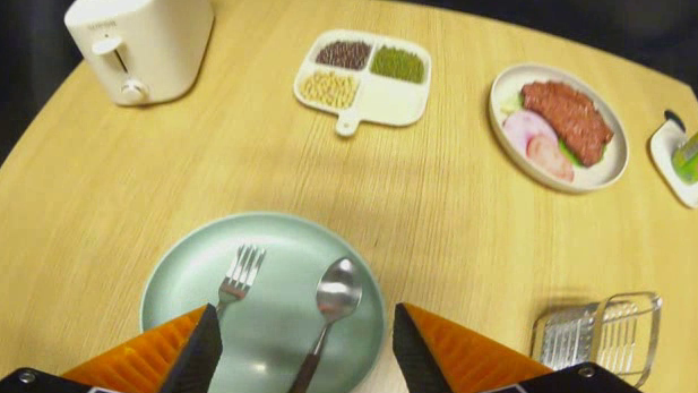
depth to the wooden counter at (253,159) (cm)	38.4
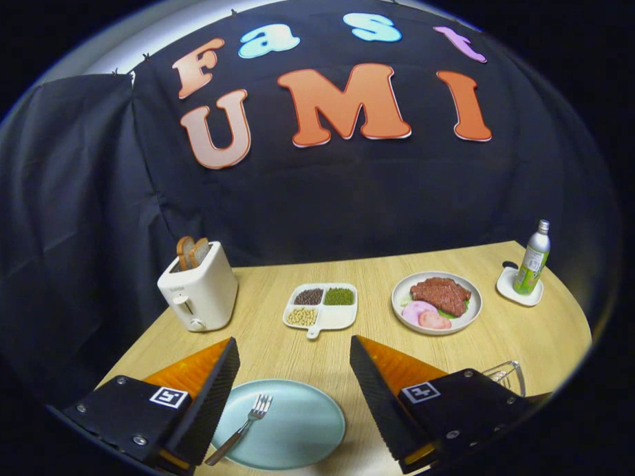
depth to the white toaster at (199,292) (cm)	40.2
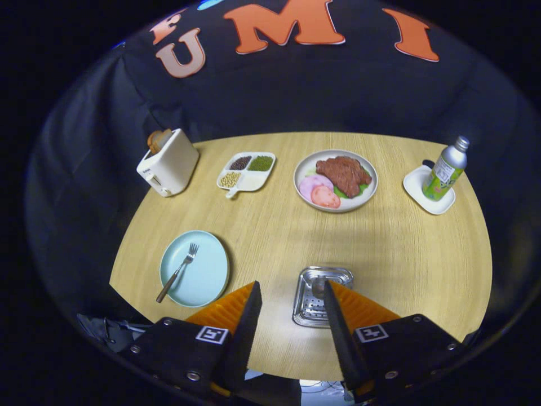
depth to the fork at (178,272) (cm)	37.0
